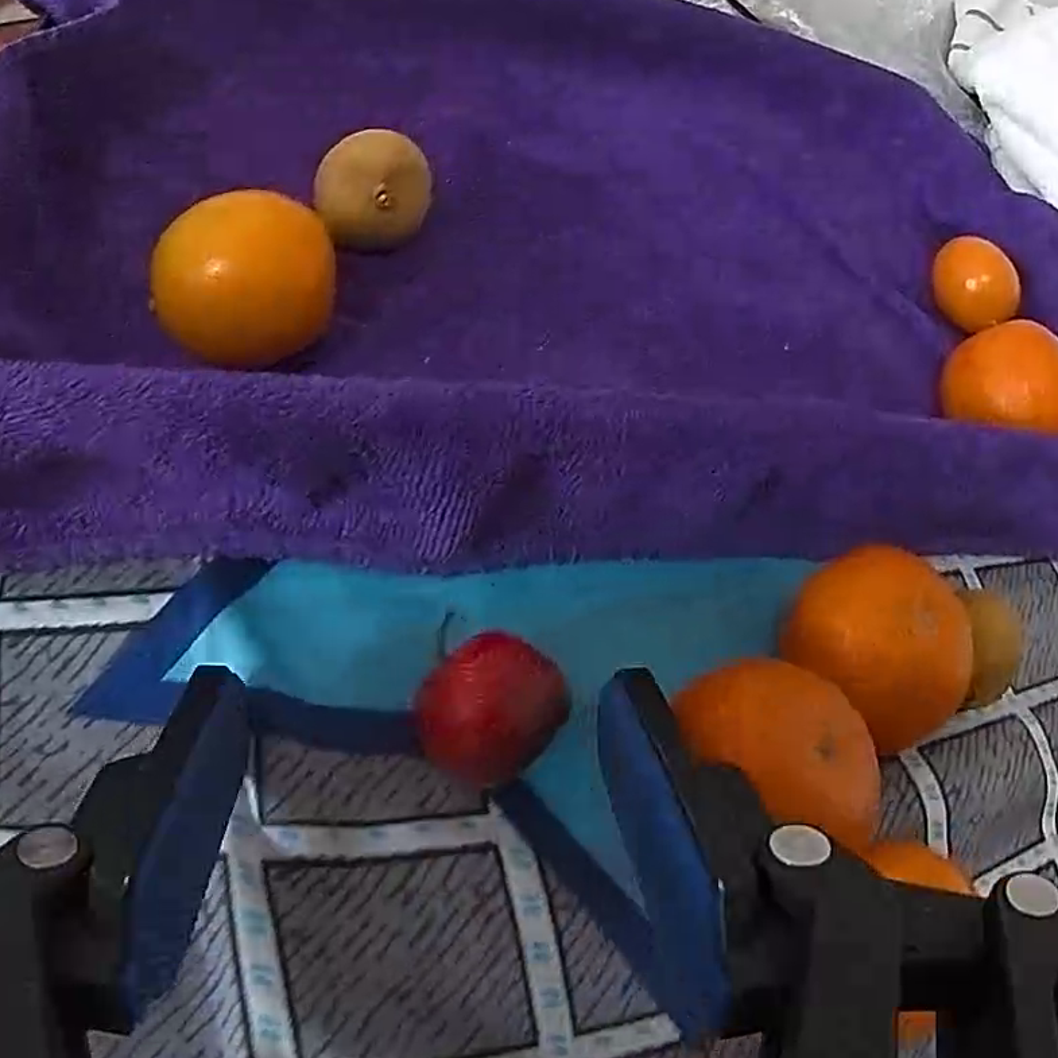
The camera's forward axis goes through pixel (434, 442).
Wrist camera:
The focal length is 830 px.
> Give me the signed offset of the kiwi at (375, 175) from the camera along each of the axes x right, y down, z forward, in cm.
[-1.1, -6.4, 16.8]
